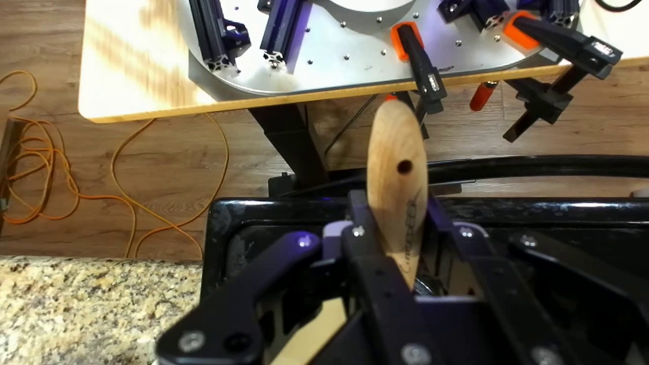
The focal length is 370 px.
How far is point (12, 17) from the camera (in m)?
1.596
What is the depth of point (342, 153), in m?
1.305
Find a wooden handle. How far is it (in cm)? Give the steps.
Position in the image: (397, 173)
Edge pixels: (367, 194), (427, 194)
Apparent span = 427 - 367 = 60 px
Actual span ≈ 2.3 cm
Depth = focal length · actual span / apparent span = 370 · 2.3 / 60 = 14.2 cm
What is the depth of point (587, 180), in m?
1.212
